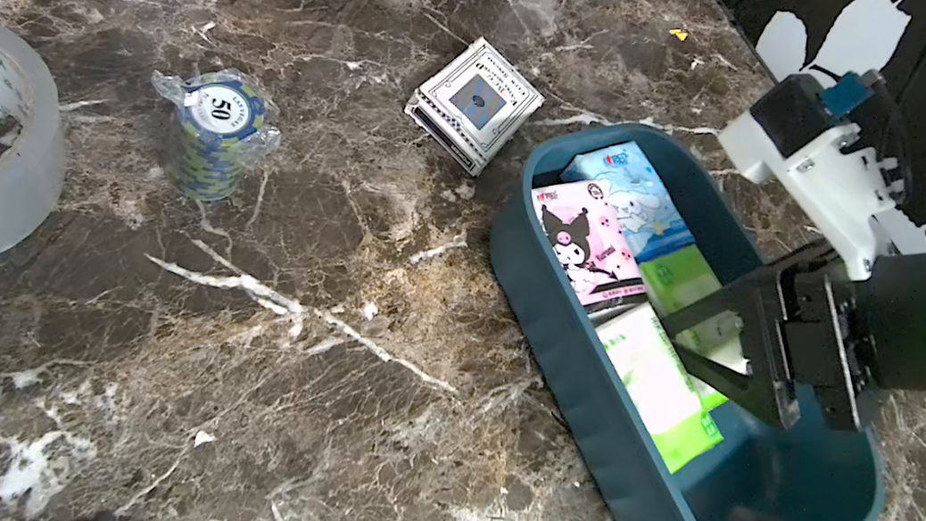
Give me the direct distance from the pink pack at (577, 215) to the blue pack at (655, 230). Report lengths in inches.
2.3 inches.

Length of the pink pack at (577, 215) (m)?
0.072 metres.

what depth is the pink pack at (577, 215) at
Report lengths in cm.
34.2 centimetres.

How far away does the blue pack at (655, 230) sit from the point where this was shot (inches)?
14.3 inches.

